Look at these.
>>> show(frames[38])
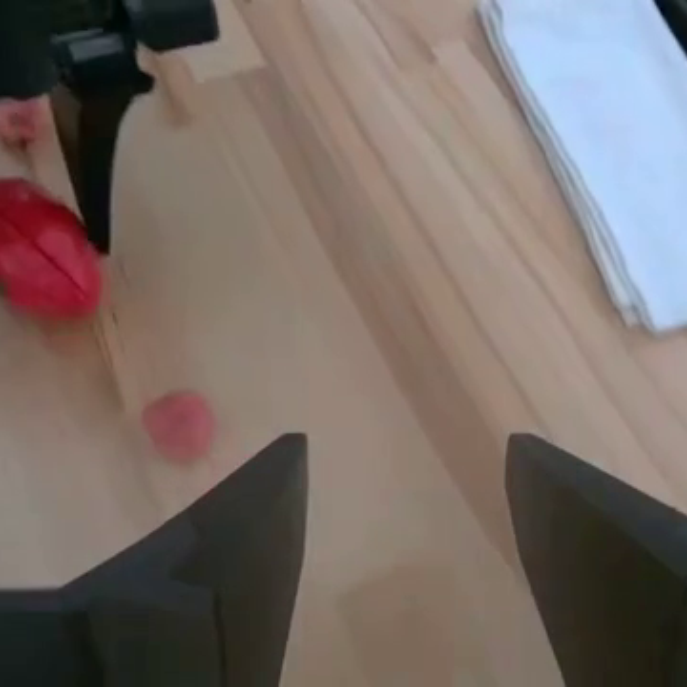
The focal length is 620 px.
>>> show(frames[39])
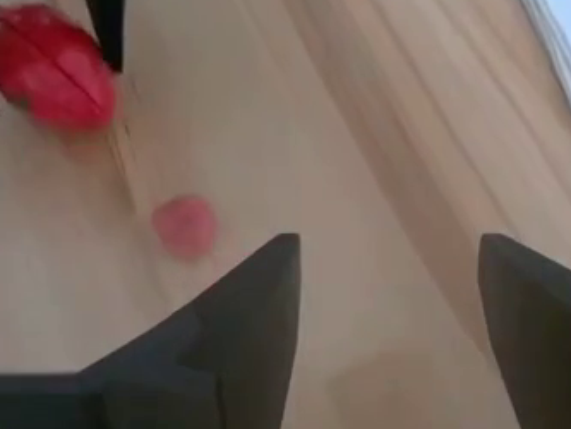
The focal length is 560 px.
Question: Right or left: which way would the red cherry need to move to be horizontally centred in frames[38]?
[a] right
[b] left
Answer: a

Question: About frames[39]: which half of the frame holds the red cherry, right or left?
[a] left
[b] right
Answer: a

